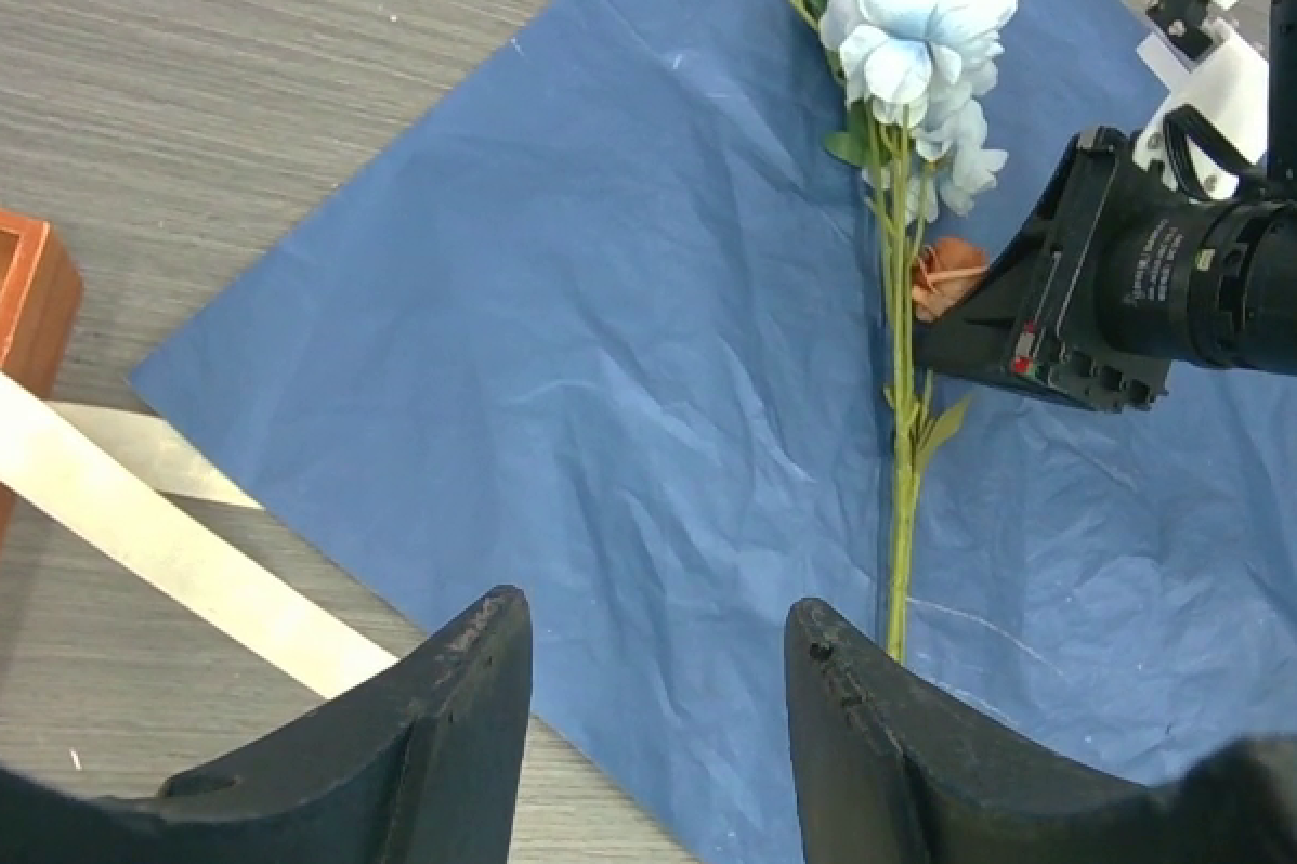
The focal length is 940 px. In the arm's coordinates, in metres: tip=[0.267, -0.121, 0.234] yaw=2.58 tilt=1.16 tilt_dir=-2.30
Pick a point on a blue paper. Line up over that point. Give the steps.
Blue paper: at (531, 377)
Spot straight below the gripper: (447, 693)
Offset right in the image ≈ 0.025 m
Offset up in the image ≈ 0.124 m
Image right, in the arm's axes = (cos(yaw), sin(yaw)) = (cos(2.58), sin(2.58)) = (-0.846, 0.533)
Image up, in the arm's axes = (-sin(yaw), cos(yaw)) = (-0.533, -0.846)
Move = offset right × image right + offset up × image up = 0.025 × (-0.846, 0.533) + 0.124 × (-0.533, -0.846) = (-0.087, -0.092) m
Target = tip + move = (0.267, -0.121) + (-0.087, -0.092) = (0.180, -0.213) m
Length of the move = √((-0.087)² + (-0.092)²) = 0.127 m
Lined up to begin with (within 0.02 m)? 0.127 ≥ 0.02, so no
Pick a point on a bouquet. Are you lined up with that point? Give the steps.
Bouquet: at (908, 31)
Spot straight below the gripper: (447, 693)
Offset right in the image ≈ 0.164 m
Offset up in the image ≈ 0.273 m
Image right, in the arm's axes = (cos(yaw), sin(yaw)) = (cos(2.58), sin(2.58)) = (-0.846, 0.533)
Image up, in the arm's axes = (-sin(yaw), cos(yaw)) = (-0.533, -0.846)
Move = offset right × image right + offset up × image up = 0.164 × (-0.846, 0.533) + 0.273 × (-0.533, -0.846) = (-0.284, -0.144) m
Target = tip + move = (0.267, -0.121) + (-0.284, -0.144) = (-0.017, -0.265) m
Length of the move = √((-0.284)² + (-0.144)²) = 0.318 m
Lined up (within 0.02 m)? 0.318 ≥ 0.02, so no
